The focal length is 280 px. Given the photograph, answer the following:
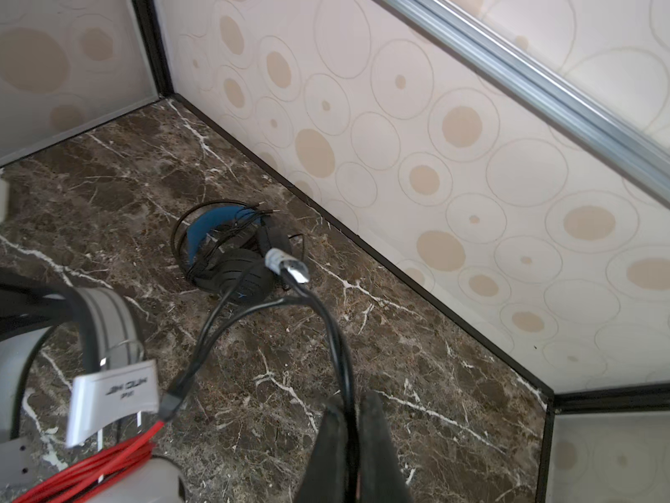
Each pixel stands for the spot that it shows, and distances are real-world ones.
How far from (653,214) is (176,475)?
560mm

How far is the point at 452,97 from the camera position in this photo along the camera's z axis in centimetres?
38.9

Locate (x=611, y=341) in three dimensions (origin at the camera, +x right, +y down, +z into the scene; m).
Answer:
(0.494, 0.150, 0.471)

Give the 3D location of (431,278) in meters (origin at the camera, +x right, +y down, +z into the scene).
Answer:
(0.227, 0.058, 0.643)

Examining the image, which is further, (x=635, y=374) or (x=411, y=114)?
(x=635, y=374)

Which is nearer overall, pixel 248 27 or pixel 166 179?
pixel 248 27

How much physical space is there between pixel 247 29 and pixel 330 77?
18.2 cm

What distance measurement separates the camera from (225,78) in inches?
24.62

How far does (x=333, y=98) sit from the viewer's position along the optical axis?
50.5 centimetres

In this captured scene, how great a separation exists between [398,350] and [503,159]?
37.1 cm

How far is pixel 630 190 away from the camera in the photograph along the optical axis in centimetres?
32.9

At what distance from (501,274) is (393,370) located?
0.890 feet

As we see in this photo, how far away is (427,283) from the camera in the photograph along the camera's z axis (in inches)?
25.93

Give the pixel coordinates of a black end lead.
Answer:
(334, 331)

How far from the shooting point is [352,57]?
43.8cm

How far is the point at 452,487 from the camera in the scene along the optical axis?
473 millimetres

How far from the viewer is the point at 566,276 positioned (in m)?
0.45

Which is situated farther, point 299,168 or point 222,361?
point 299,168
